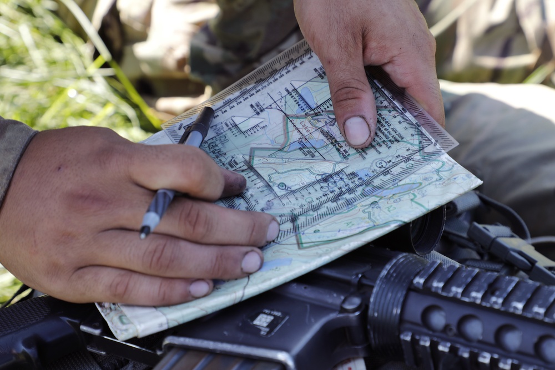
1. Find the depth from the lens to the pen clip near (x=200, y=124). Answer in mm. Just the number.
531
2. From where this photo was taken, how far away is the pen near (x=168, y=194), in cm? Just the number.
43.5
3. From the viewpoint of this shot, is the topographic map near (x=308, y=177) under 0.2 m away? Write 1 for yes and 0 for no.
0
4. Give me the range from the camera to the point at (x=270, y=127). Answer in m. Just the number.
0.552
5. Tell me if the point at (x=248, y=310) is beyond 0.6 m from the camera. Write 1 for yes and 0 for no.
0
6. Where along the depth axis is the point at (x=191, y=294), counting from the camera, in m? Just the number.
0.439
